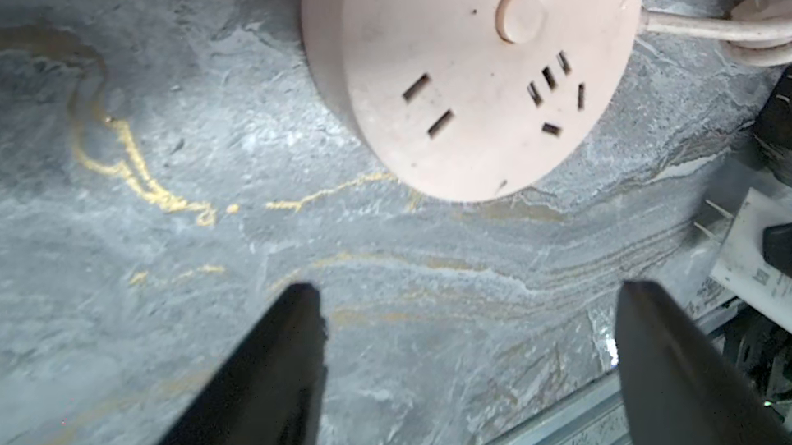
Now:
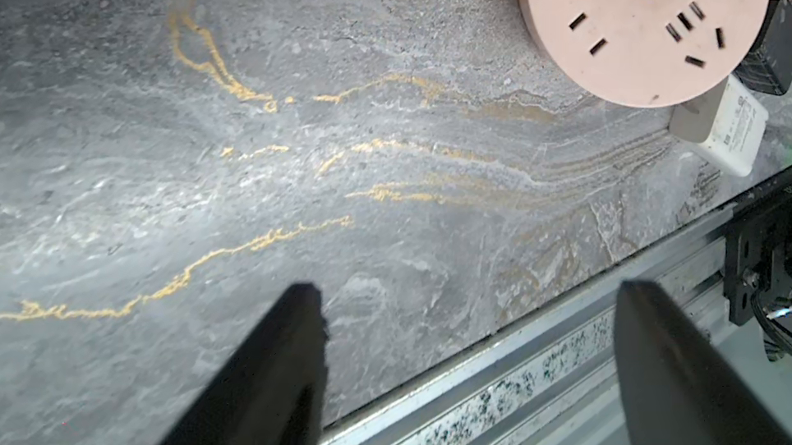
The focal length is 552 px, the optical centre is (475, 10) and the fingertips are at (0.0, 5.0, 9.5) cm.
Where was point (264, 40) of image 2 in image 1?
[205, 134]
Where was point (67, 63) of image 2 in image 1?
out of view
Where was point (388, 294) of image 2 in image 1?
[336, 431]
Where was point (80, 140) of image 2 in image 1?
out of view
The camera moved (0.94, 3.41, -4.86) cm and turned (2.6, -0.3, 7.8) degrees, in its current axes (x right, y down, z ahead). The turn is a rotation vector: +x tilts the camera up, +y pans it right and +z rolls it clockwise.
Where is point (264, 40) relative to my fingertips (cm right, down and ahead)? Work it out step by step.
Same point in image 1: (205, 134)
Lens distortion: small
Corrected for the turn = (205, 134) rotated by (-2.6, 0.3, -7.8) degrees = (226, 196)
Parallax in y = 196 - 40 = 156 px
Pixels from centre = 196 - 10 = 186 px
Depth = (focal length · move down - pixels from centre · move ahead) / parallax = (552 · 3.41 - 186 · (-4.86)) / 156 = (1882.32 - (-903.96)) / 156 = 2786.28 / 156 = 17.9 cm
Right of the camera = (x - centre x) · depth / focal length = (264 - 475) · 17.9 / 552 = -6.8 cm
Down from the camera = (y - centre y) · depth / focal length = (40 - 10) · 17.9 / 552 = 1.0 cm
Offset = (right, down, depth) - fingertips = (-6.8, 1.0, 17.9) - (0.0, 5.0, 9.5) = (-6.8, -4.0, 8.4) cm
Between the fingers? no
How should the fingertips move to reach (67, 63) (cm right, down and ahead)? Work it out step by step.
Same point in image 1: out of view, so can't triangulate
Estimated depth ≈ 15.2 cm
Right of the camera = (x - centre x) · depth / focal length = (67 - 475) · 15.2 / 552 = -11.2 cm
Down from the camera = (y - centre y) · depth / focal length = (63 - 10) · 15.2 / 552 = 1.5 cm
Offset = (right, down, depth) - fingertips = (-11.2, 1.5, 15.2) - (0.0, 5.0, 9.5) = (-11.2, -3.5, 5.7) cm
Between the fingers? no
